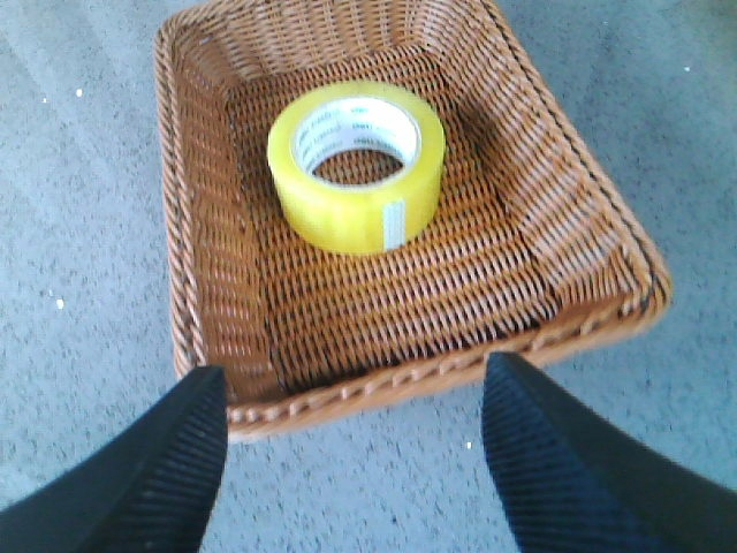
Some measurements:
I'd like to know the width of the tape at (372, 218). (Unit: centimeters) 10.4
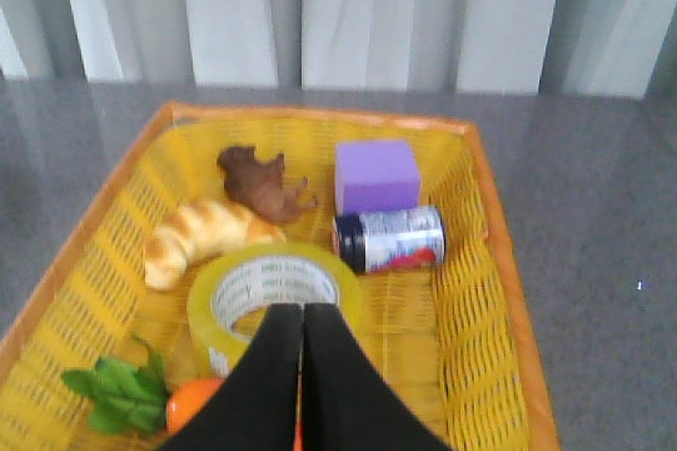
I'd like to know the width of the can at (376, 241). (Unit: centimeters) 4.1
